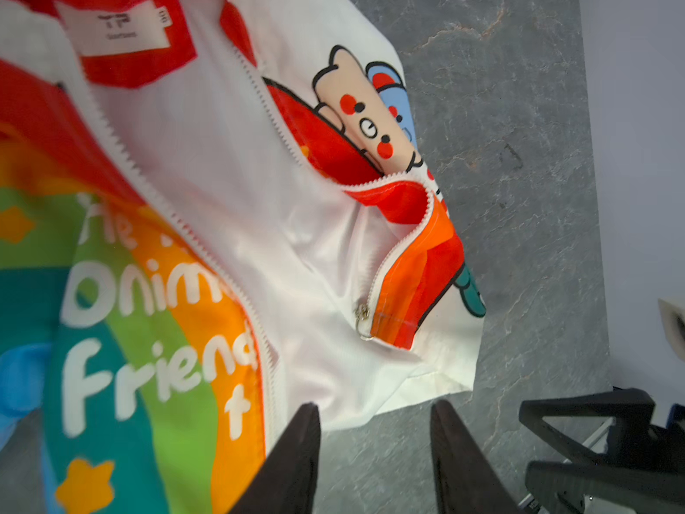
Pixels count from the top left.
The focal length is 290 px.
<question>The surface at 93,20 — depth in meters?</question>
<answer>From the lens, the surface at 93,20 is about 0.178 metres away.</answer>
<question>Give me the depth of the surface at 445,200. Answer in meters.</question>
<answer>From the look of it, the surface at 445,200 is 0.311 metres from the camera.</answer>
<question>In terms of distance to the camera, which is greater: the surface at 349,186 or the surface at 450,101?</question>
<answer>Checking the surface at 349,186 against the surface at 450,101, the farther from the camera turns out to be the surface at 450,101.</answer>
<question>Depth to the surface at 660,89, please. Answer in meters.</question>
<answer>The surface at 660,89 is at a depth of 0.400 metres.</answer>
